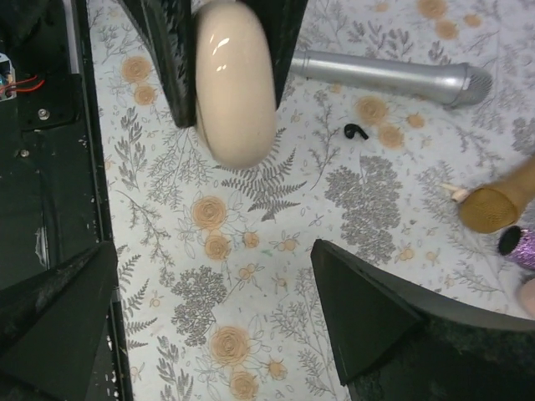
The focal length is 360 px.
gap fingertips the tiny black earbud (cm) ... 34.2
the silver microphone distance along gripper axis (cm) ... 28.4
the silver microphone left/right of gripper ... right
